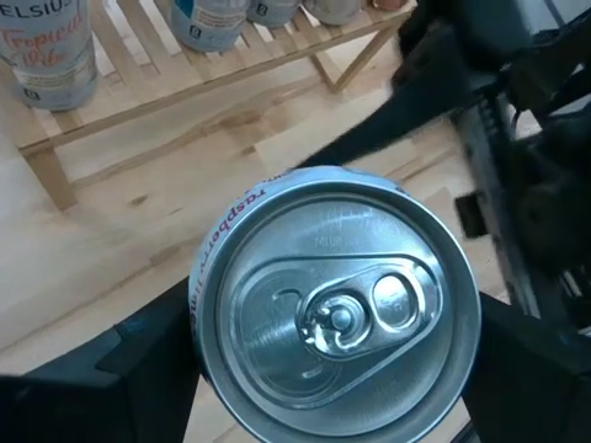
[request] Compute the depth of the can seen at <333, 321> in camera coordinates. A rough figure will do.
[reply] About 8 cm.
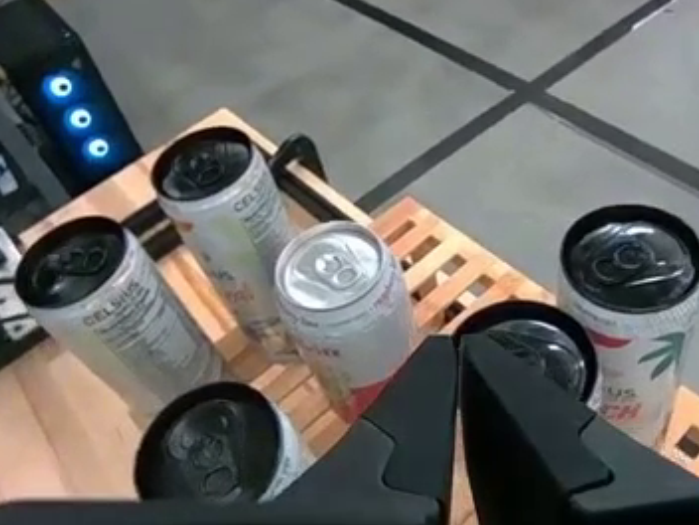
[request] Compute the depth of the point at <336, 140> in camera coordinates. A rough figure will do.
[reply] About 215 cm.
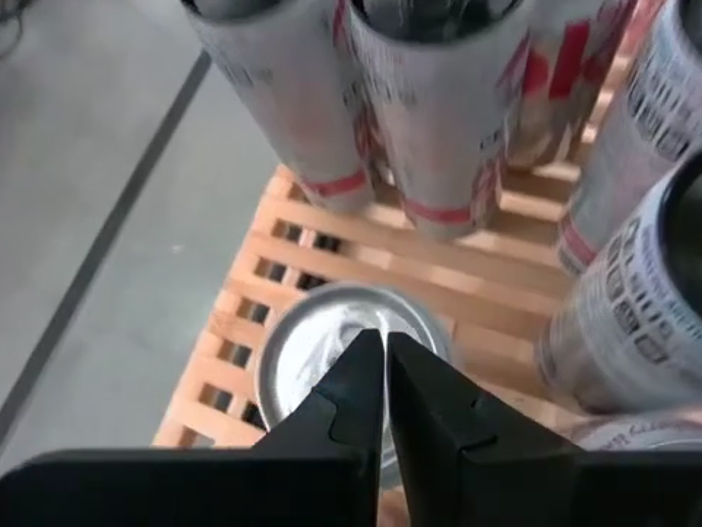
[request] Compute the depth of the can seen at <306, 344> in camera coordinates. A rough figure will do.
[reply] About 14 cm.
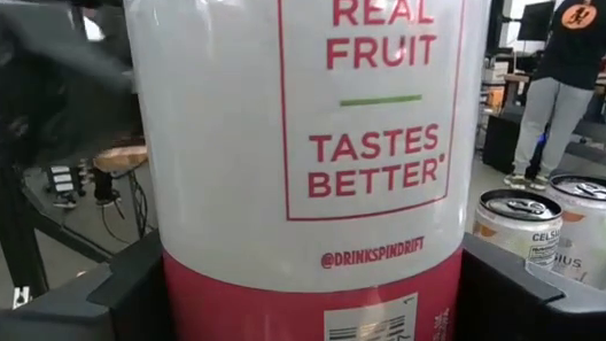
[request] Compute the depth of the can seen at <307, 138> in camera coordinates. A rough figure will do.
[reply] About 6 cm.
